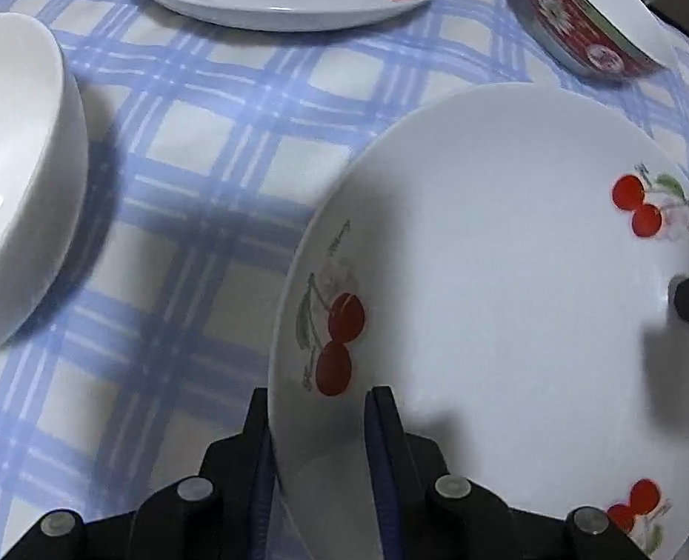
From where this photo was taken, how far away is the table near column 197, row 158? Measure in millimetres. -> 173 mm
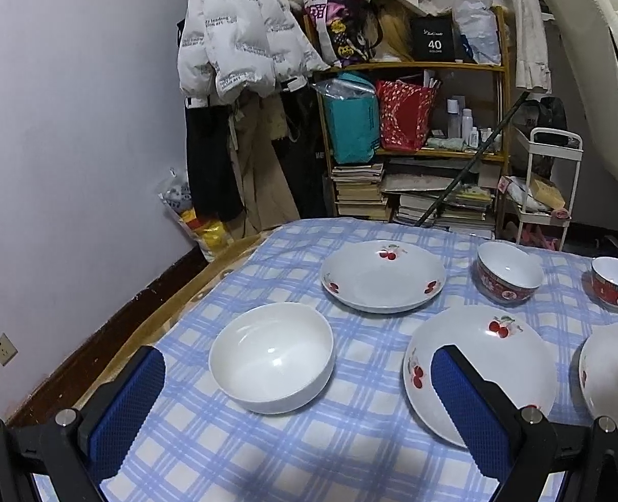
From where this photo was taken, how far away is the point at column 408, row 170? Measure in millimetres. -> 1170 mm
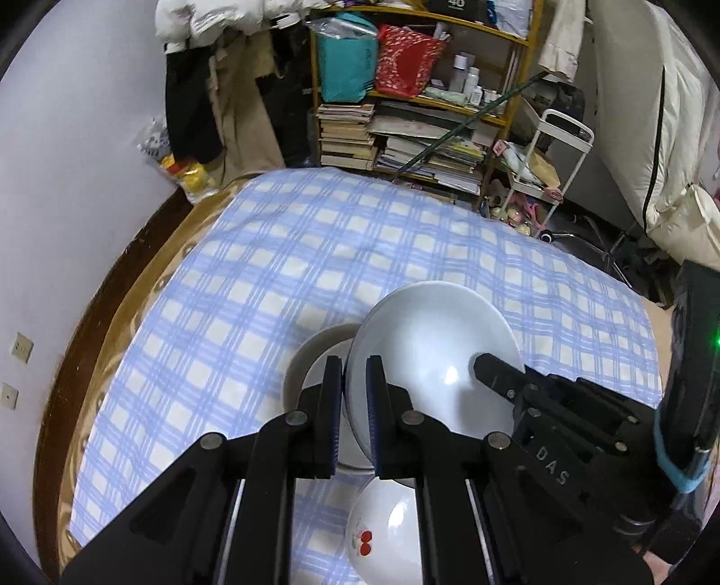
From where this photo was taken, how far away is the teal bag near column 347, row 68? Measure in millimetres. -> 648 mm
